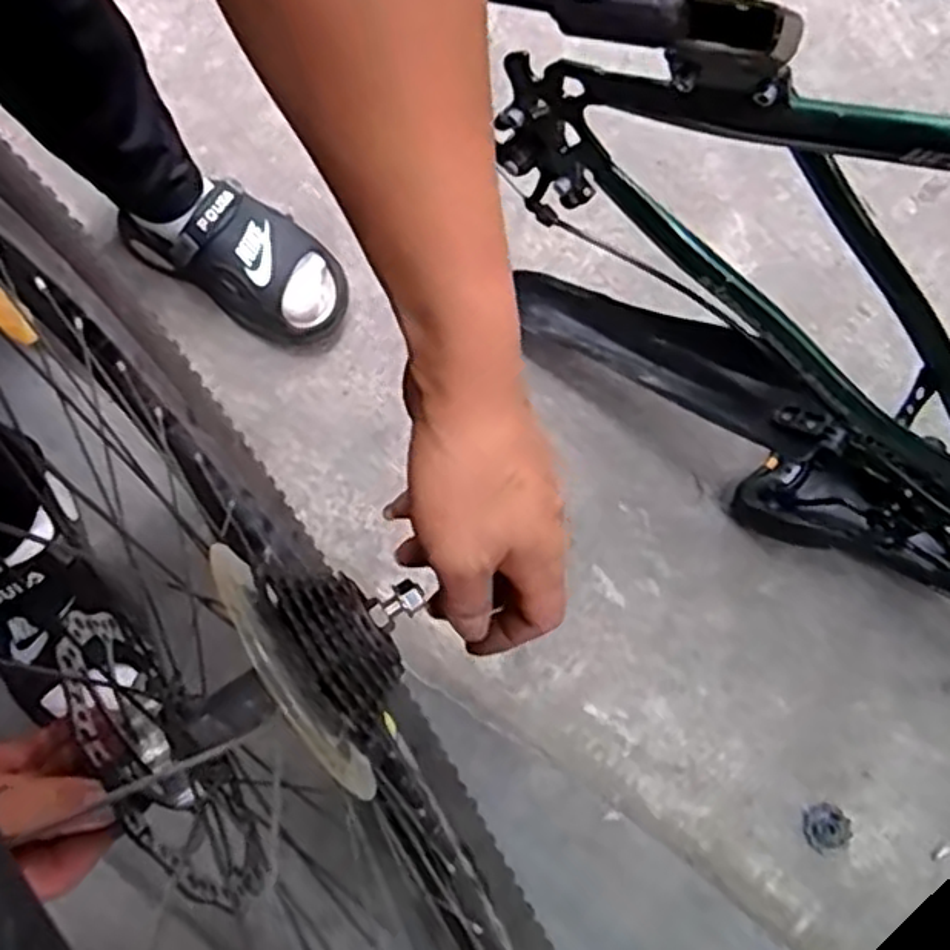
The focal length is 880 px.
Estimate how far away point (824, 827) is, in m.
0.78
